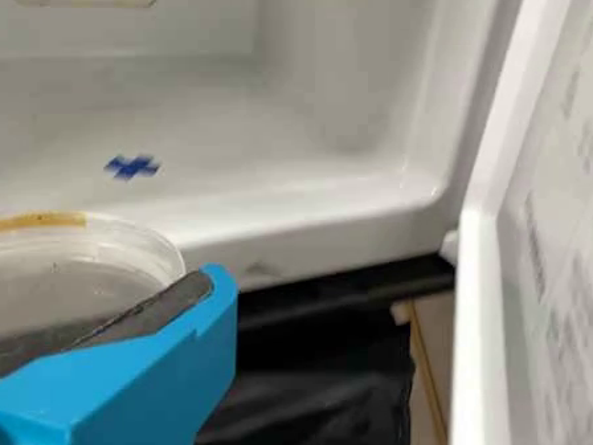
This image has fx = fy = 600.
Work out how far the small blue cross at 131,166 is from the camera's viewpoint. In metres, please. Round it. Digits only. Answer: 0.30
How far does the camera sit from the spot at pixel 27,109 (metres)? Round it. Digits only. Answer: 0.35
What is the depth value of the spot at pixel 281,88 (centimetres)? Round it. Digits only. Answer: 43
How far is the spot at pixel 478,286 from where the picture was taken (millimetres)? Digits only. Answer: 238
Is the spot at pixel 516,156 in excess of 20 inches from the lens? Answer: no
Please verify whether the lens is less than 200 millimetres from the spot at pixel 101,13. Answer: no
